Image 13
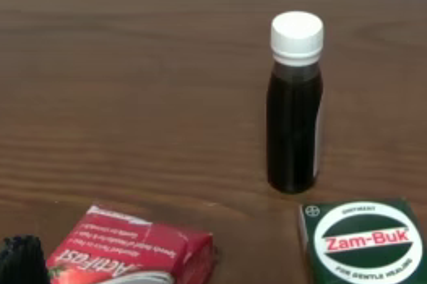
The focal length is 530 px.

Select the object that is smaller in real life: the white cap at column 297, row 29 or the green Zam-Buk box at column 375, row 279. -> white cap
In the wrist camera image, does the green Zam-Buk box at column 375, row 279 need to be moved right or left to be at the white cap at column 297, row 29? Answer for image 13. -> left
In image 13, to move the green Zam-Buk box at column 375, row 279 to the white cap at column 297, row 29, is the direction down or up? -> up
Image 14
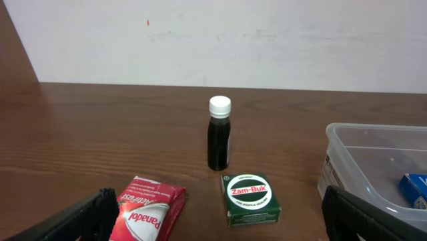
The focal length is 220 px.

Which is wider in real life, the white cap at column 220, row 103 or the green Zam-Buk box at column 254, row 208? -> green Zam-Buk box
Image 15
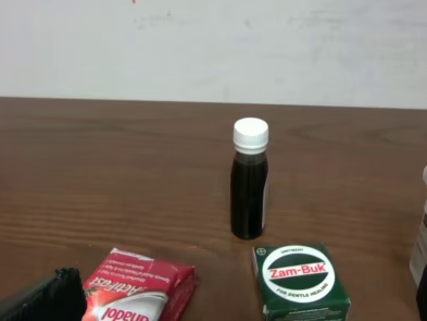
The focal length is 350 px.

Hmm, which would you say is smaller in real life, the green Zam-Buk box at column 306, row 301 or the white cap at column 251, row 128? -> white cap
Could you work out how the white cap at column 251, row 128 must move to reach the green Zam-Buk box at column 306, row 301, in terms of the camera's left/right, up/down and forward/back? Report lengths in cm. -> 4.0 to the right, 12.8 down, 3.4 back
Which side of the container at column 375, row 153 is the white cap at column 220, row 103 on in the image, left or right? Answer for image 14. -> left
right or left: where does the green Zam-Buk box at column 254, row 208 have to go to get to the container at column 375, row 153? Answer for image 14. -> right
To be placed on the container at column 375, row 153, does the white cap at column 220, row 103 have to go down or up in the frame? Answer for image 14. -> down
